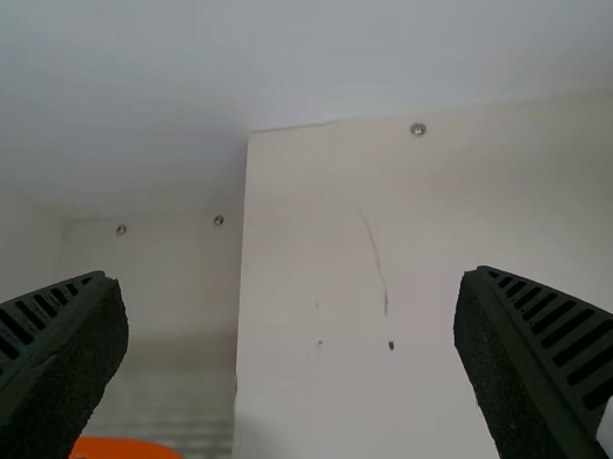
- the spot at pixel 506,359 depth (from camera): 8.4 cm
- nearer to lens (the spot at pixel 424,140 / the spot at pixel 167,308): the spot at pixel 424,140
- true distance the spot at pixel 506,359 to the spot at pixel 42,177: 59.0 cm
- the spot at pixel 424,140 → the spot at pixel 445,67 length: 7.1 cm
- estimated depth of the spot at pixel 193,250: 60.6 cm
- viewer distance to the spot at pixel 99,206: 61.5 cm
